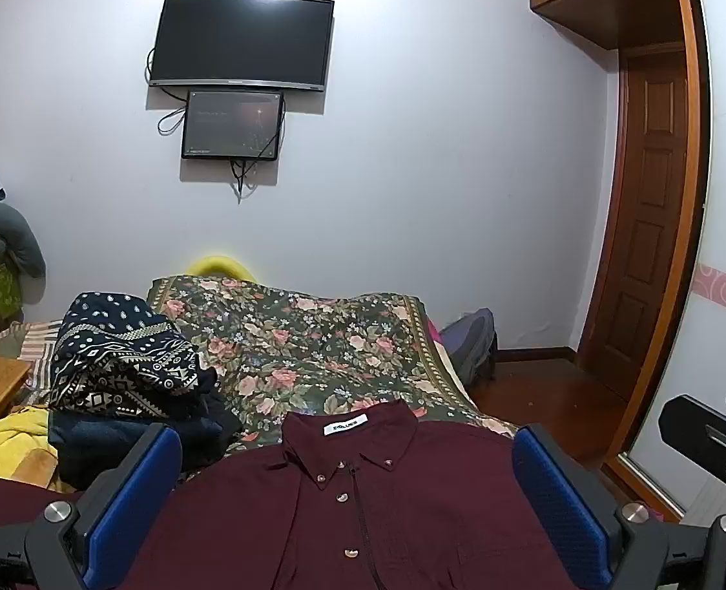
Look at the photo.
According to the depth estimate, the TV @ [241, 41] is 131 cm from the camera.
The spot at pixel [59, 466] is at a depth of 41 cm.
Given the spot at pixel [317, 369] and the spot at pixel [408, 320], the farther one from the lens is the spot at pixel [408, 320].
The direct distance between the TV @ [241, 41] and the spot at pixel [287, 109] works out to 37 cm.
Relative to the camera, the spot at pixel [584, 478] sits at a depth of 8 cm.
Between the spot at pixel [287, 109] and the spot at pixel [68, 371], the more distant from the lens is the spot at pixel [287, 109].
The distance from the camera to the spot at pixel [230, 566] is 28 cm.
